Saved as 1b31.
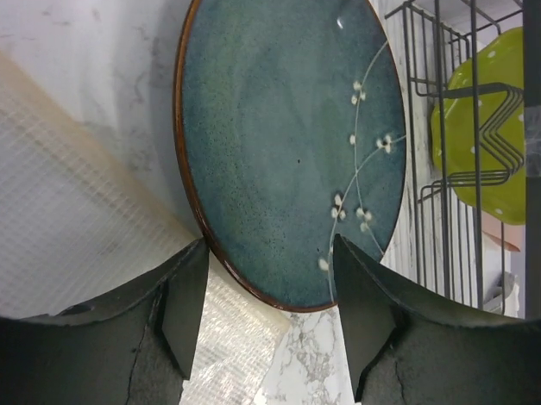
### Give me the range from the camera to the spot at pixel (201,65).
15.3 centimeters.

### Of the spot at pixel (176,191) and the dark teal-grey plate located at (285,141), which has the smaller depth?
The spot at pixel (176,191).

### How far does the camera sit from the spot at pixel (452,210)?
44.6 centimeters.

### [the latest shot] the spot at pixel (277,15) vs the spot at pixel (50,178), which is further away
The spot at pixel (277,15).

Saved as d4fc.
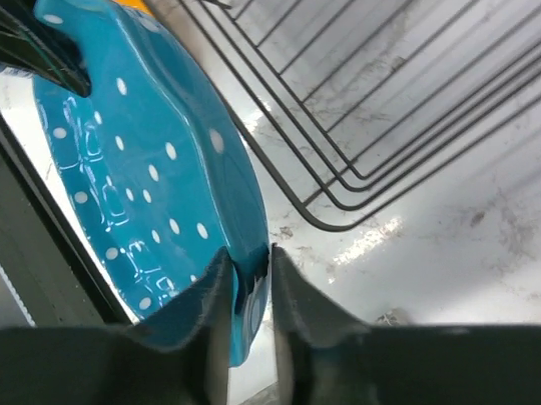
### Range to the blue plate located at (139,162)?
21.5 centimeters.

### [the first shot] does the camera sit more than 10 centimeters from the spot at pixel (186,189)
Yes.

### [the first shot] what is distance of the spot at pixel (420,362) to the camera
6.0 centimeters.

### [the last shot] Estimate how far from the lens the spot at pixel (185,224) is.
20.6 centimeters.

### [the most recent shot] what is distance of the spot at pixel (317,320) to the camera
8.1 centimeters.

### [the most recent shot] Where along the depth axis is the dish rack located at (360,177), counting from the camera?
32.0 centimeters.

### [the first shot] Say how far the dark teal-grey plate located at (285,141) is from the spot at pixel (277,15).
7.0 centimeters.

